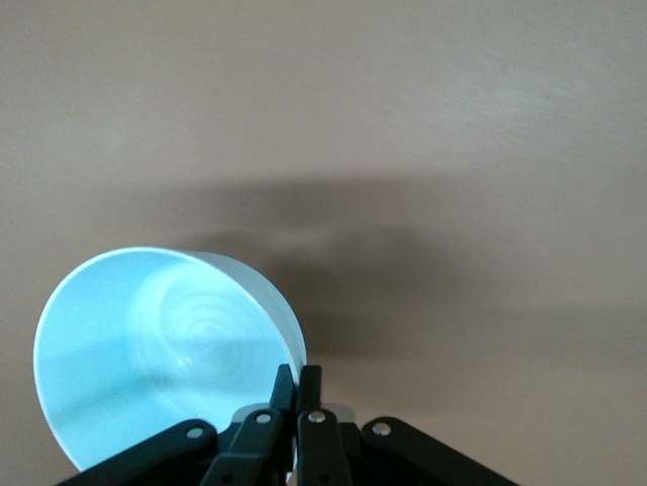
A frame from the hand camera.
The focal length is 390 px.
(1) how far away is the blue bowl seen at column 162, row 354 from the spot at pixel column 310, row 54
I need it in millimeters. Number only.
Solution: 177
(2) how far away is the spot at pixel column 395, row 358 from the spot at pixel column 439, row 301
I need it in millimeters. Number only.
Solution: 44
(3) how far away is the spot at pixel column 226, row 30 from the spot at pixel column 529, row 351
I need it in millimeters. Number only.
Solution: 239
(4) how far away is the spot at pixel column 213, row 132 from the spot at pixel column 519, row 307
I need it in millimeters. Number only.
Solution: 195
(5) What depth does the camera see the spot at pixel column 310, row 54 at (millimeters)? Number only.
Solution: 202
